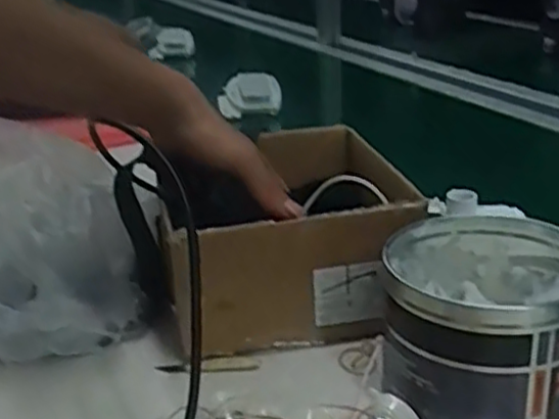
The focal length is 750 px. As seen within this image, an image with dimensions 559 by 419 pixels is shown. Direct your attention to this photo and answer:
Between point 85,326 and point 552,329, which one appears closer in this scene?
point 552,329

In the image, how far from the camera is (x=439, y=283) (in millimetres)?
531

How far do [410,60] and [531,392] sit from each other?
113.3 cm

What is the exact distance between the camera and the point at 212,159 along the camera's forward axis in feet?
1.865

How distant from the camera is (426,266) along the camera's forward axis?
1.718ft

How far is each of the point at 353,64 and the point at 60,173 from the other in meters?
1.240

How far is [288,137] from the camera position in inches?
26.48

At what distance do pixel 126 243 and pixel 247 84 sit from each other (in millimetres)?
675

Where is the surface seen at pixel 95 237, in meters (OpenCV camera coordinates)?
(-0.127, 0.019, 0.517)

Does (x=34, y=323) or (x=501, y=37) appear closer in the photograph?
(x=34, y=323)

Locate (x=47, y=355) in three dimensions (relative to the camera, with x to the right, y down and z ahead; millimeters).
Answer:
(-167, 105, 537)

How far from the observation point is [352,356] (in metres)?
0.538

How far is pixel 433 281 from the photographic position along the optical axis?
20.79 inches

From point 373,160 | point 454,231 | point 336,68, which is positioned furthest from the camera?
point 336,68

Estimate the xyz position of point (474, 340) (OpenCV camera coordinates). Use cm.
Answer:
(11.2, 7.6, 43.1)

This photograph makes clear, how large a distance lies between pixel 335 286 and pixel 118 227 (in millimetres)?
164

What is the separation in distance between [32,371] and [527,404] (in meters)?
0.343

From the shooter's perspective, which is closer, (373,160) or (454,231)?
(454,231)

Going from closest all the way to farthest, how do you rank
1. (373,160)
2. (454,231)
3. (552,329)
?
(552,329) < (454,231) < (373,160)

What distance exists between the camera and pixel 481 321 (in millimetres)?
426

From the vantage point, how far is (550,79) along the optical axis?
1438 millimetres

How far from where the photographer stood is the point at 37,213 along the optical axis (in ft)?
1.689

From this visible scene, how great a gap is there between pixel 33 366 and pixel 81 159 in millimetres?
173
